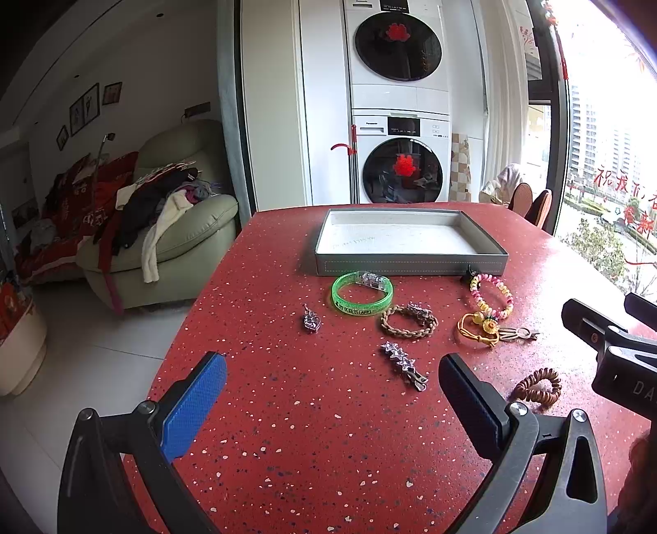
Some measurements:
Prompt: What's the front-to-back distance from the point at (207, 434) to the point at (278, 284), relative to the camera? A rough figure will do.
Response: 18 centimetres

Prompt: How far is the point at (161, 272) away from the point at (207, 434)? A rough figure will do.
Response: 105 centimetres

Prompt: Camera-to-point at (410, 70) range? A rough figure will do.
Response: 100 centimetres

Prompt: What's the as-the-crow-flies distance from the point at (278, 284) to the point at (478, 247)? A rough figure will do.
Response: 35 centimetres

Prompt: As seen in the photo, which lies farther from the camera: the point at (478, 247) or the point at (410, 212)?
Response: the point at (410, 212)

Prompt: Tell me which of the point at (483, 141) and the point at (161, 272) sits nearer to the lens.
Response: the point at (161, 272)

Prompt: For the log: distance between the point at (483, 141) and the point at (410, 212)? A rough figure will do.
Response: 147 centimetres

